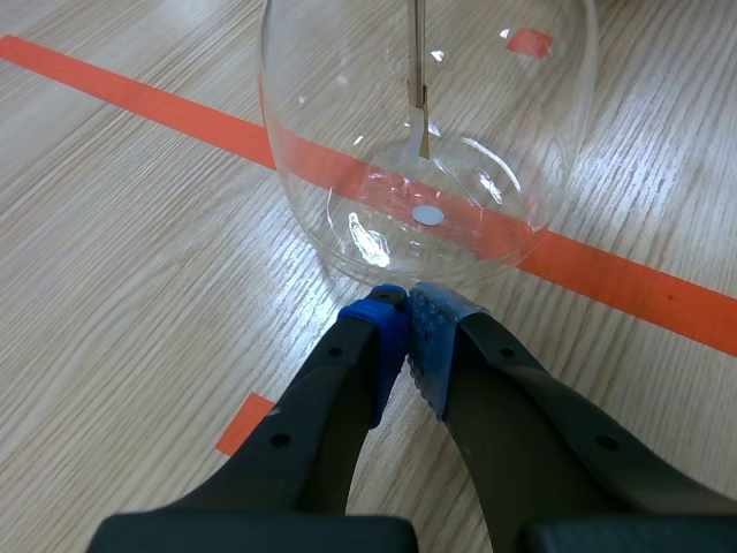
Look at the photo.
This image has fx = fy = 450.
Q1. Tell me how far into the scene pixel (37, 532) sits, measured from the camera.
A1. 5.2 in

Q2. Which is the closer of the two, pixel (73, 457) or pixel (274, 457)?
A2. pixel (274, 457)

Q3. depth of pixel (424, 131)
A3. 7.5 in

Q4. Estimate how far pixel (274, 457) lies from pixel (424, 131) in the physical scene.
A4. 6.2 in

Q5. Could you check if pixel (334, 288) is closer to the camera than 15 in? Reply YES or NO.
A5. YES

